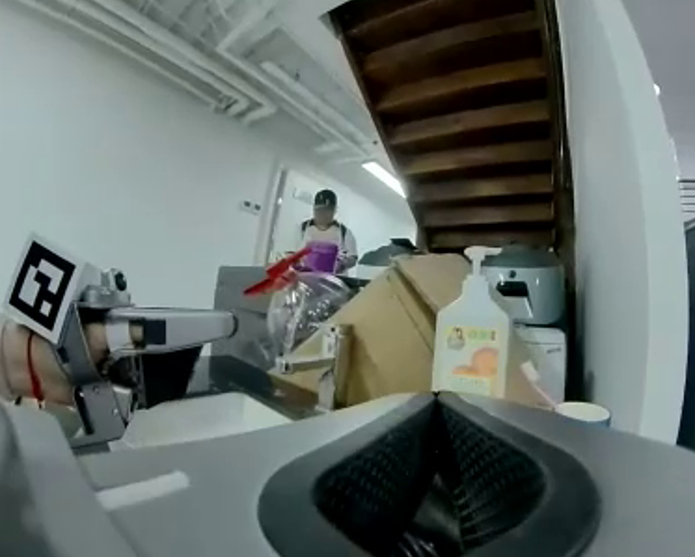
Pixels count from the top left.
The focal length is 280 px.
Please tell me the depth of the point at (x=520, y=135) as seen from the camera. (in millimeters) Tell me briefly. The point at (x=520, y=135) lies at roughly 1497 mm from the camera.
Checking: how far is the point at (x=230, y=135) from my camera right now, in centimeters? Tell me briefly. The depth of the point at (x=230, y=135) is 244.7 cm.
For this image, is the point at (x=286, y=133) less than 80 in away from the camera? no
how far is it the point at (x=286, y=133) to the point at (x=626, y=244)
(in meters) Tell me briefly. A string stretched from the point at (x=286, y=133) to the point at (x=626, y=244) would measure 3.062 m.
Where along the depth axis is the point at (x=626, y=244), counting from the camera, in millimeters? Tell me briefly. From the viewpoint of this photo, the point at (x=626, y=244) is 499 mm away.
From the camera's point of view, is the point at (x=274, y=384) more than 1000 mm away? no
